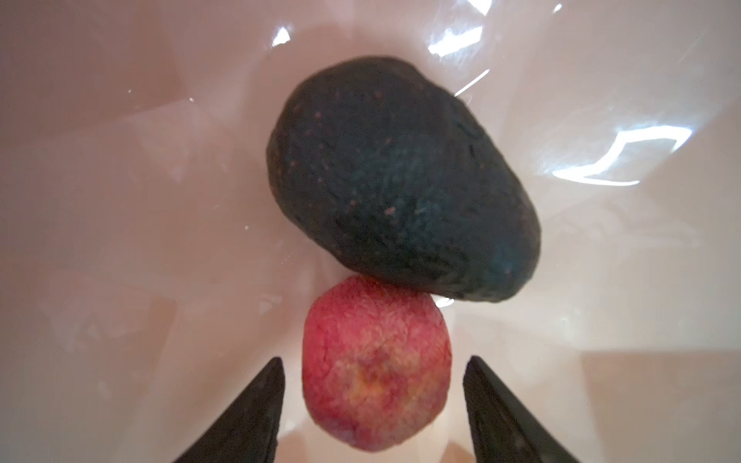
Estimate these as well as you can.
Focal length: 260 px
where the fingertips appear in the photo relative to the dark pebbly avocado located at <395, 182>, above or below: below
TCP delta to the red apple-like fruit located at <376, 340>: 0 cm right, 2 cm up and 0 cm back
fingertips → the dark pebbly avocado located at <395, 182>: 7 cm
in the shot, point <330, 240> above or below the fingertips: above
